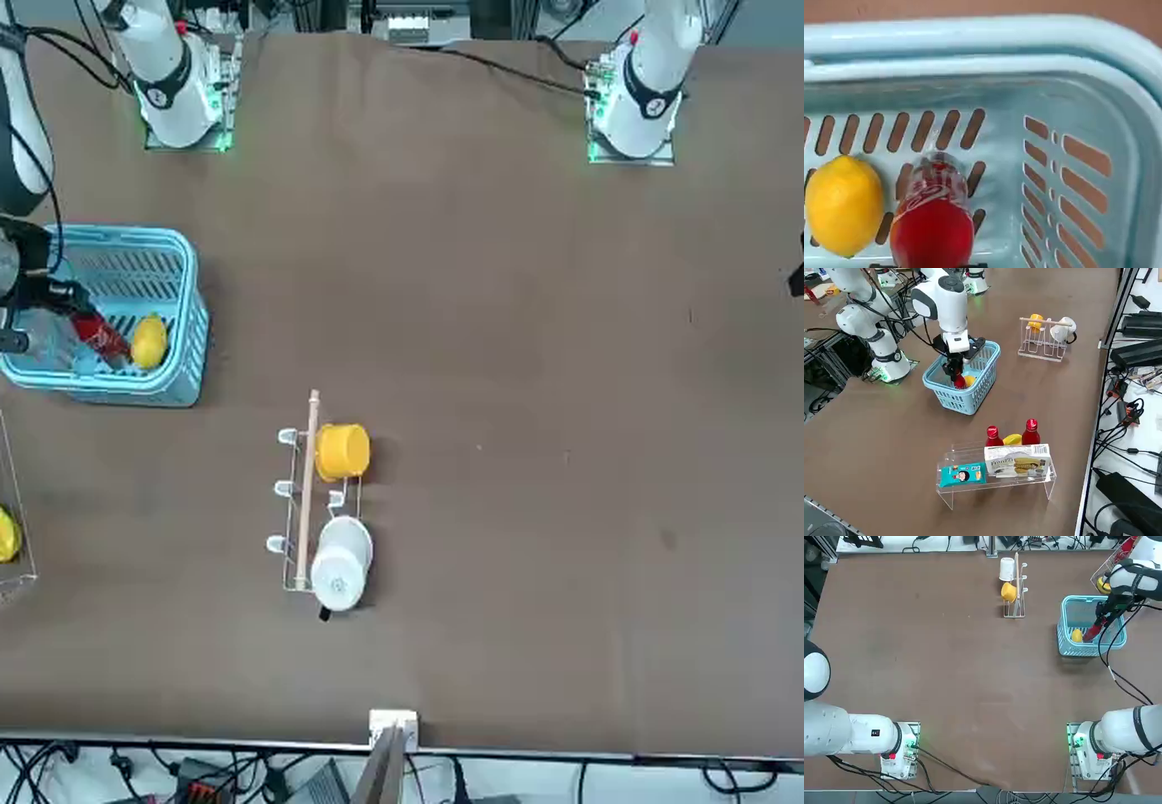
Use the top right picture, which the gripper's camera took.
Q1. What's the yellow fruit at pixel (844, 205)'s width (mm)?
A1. 62 mm

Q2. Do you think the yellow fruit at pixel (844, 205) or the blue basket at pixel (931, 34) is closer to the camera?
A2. The blue basket

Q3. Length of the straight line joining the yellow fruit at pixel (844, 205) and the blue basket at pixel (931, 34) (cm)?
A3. 18.4 cm

